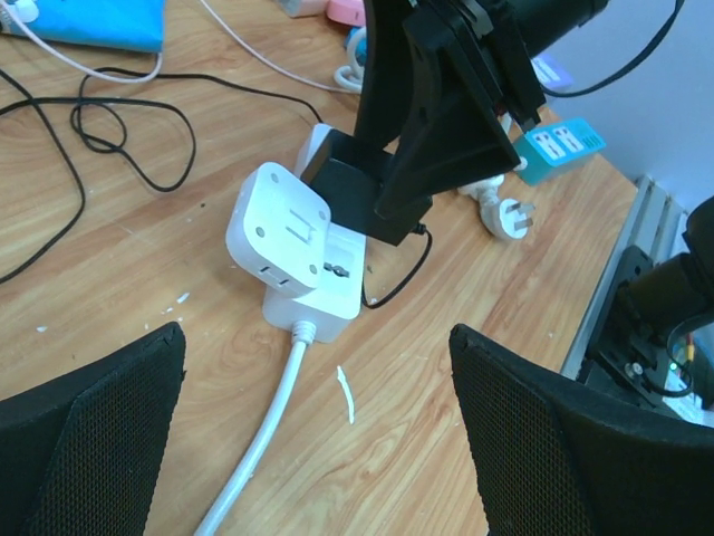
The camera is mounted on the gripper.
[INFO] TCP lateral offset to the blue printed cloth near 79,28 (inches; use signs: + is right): -6.3
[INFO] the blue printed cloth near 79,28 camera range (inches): 12.3
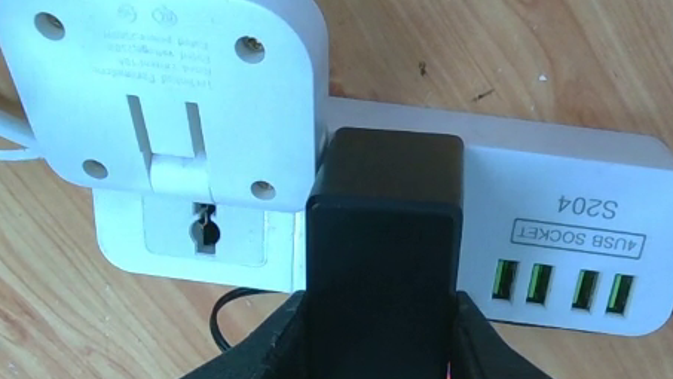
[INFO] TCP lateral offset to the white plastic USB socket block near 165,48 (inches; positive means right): -1.7
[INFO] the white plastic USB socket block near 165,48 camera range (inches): 5.0
